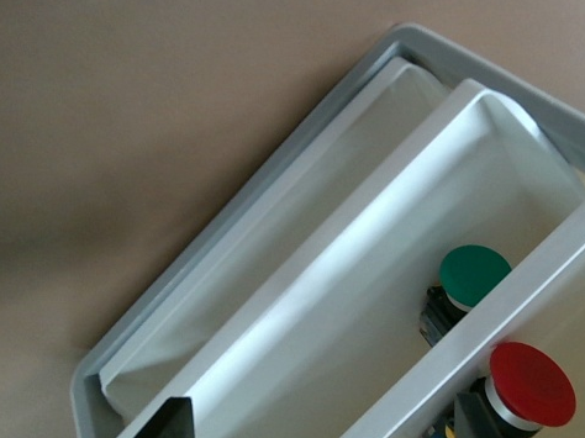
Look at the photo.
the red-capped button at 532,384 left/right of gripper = Right
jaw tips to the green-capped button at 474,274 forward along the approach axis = 8.2 centimetres
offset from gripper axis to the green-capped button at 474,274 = 7.0 centimetres right, then 3.1 centimetres up
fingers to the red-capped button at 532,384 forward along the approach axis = 3.1 centimetres
